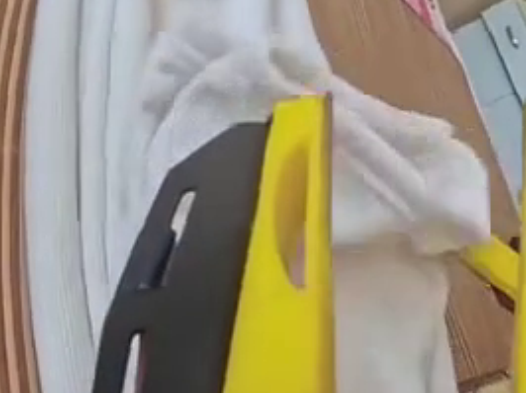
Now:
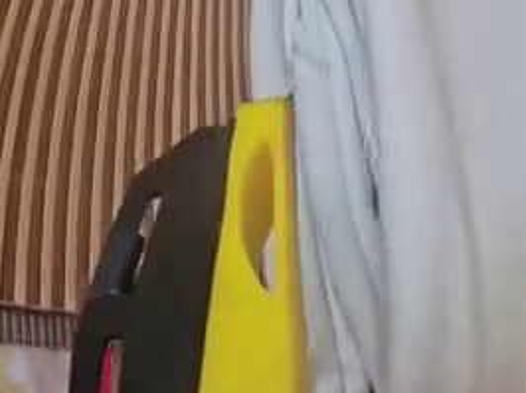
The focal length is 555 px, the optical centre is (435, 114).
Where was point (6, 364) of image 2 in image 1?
out of view
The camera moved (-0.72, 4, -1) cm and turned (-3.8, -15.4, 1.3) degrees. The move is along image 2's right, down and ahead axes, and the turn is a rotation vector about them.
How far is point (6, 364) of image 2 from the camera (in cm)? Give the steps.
Same point in image 1: out of view, so can't triangulate
Depth: about 11.4 cm
